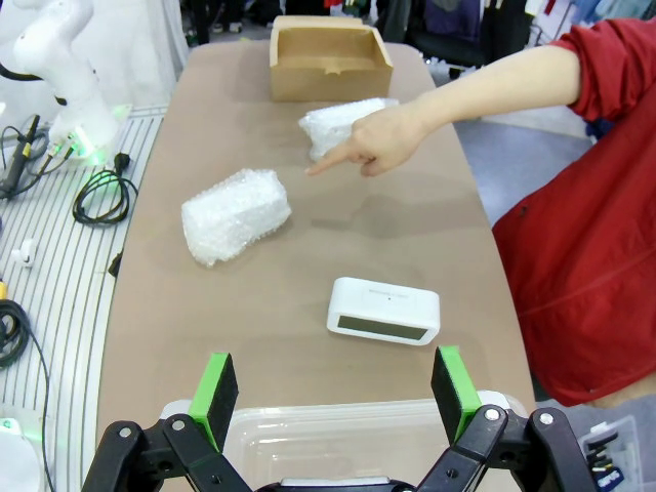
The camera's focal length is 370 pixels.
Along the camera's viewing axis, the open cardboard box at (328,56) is 0.816 meters out.
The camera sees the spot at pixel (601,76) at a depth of 0.363 meters.
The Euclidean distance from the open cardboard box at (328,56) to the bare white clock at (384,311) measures 0.672 meters.
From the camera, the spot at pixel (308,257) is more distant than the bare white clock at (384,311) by 0.112 meters.
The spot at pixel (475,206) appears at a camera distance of 0.613 meters.
